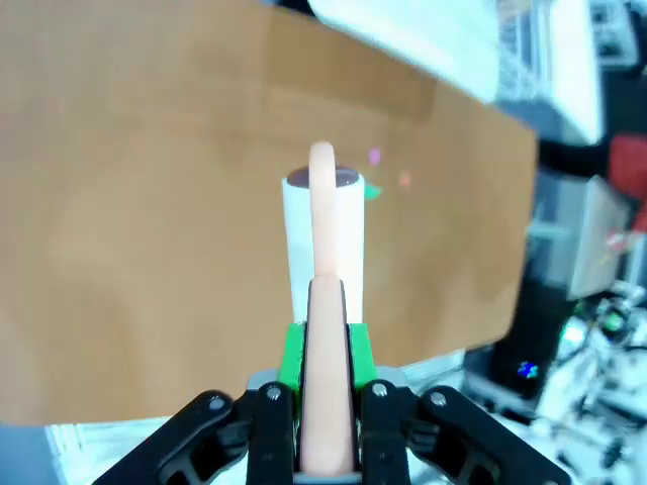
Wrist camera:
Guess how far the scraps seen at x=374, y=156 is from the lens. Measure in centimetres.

57.4 cm

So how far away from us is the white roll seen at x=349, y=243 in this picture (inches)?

7.0 in

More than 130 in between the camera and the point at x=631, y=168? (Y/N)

N

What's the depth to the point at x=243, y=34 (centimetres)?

42.2 cm

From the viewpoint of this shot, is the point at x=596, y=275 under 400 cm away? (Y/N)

Y

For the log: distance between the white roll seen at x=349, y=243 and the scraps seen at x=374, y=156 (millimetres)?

428 mm

